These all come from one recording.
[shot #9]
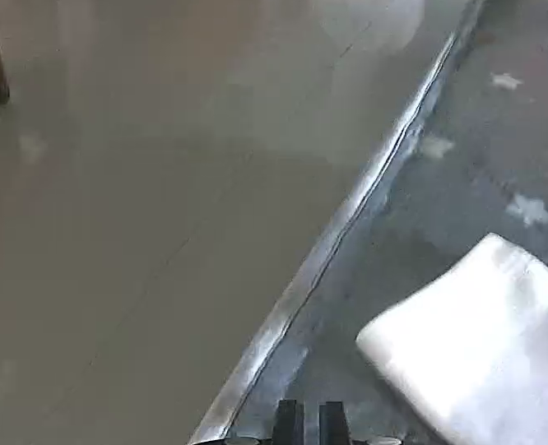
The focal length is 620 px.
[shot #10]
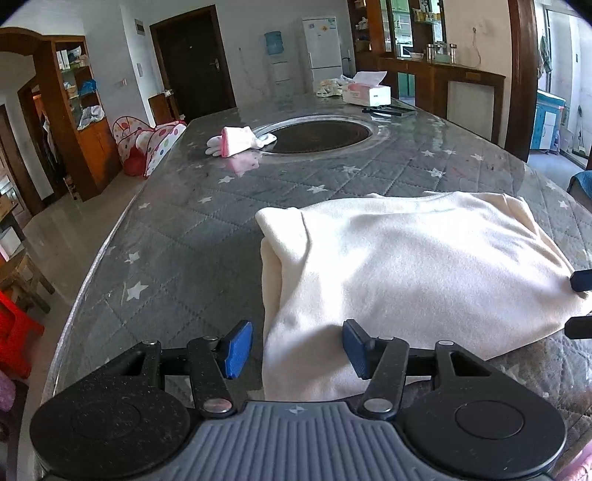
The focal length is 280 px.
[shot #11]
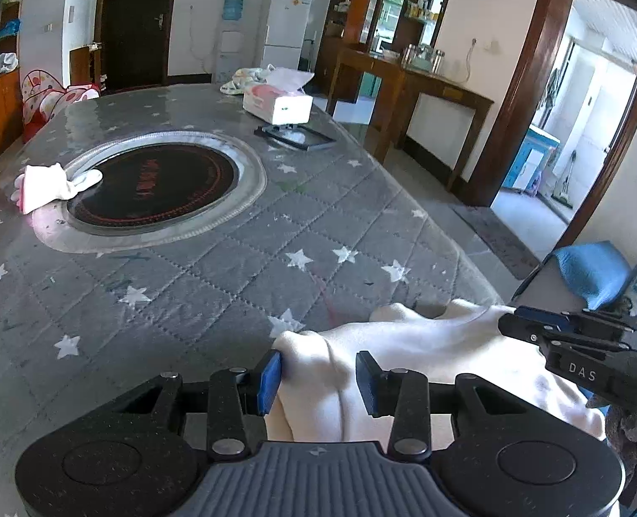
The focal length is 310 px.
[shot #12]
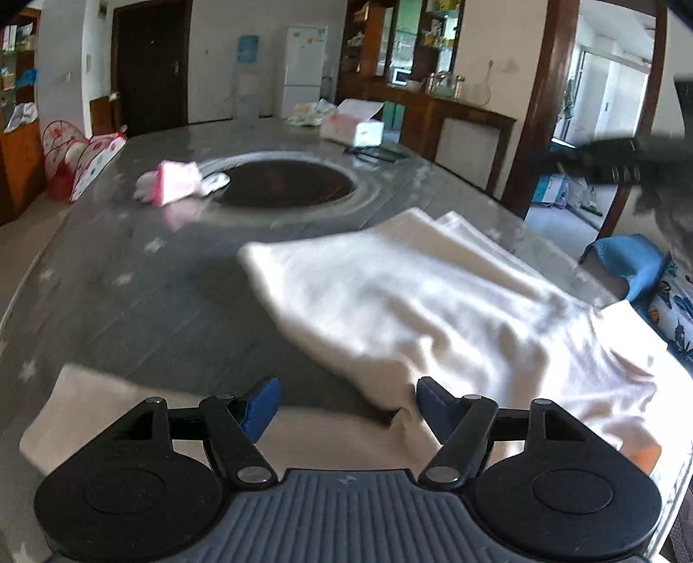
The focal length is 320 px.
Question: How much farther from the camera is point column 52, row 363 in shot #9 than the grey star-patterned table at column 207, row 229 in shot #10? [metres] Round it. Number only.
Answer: 0.7

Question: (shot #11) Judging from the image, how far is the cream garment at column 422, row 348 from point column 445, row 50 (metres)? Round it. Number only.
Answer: 2.5

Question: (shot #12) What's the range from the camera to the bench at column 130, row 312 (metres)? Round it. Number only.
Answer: 0.2

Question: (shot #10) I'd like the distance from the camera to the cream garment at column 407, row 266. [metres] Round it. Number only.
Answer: 0.2

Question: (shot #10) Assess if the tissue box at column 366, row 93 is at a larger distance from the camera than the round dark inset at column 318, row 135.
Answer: Yes

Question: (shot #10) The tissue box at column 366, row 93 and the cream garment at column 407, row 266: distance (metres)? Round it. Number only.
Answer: 0.6

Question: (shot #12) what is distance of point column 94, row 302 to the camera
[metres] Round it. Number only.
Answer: 0.2

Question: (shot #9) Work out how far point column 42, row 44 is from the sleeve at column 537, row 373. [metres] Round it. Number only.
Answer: 2.4

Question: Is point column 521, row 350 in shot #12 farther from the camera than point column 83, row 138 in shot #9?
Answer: No

